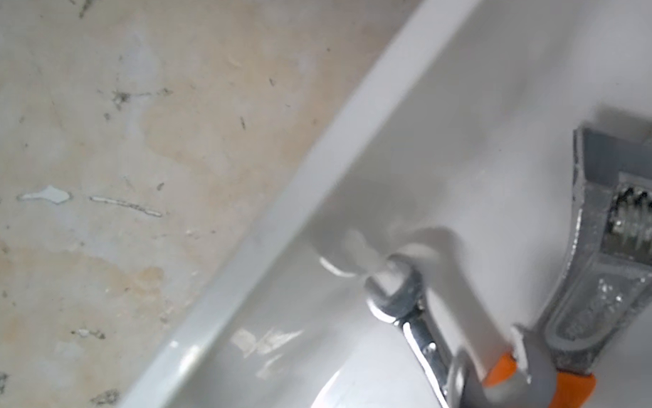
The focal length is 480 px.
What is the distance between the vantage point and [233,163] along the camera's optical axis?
14.3cm

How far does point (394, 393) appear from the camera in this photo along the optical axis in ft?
0.416

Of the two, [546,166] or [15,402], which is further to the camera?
[15,402]

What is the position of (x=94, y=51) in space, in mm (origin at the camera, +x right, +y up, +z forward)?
(-58, 37, 155)

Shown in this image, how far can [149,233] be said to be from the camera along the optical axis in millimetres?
151

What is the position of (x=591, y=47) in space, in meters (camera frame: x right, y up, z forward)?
(0.065, 0.037, 0.110)

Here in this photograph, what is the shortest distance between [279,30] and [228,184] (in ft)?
0.132

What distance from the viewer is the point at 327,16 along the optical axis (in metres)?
0.135

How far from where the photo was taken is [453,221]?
4.80 inches

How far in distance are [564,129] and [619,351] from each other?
0.056m

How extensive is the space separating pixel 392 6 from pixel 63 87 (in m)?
0.091

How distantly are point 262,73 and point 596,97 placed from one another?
0.087m

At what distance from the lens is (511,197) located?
11.7cm

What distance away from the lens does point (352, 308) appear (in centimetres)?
13.2

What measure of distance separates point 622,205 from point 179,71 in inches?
4.69

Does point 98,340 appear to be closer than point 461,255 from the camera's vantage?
No

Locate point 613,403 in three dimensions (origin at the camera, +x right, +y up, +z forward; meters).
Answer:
(0.074, -0.049, 0.108)

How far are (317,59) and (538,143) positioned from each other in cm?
6.2

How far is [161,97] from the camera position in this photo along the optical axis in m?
0.149

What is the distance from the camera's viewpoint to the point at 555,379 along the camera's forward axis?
0.104m
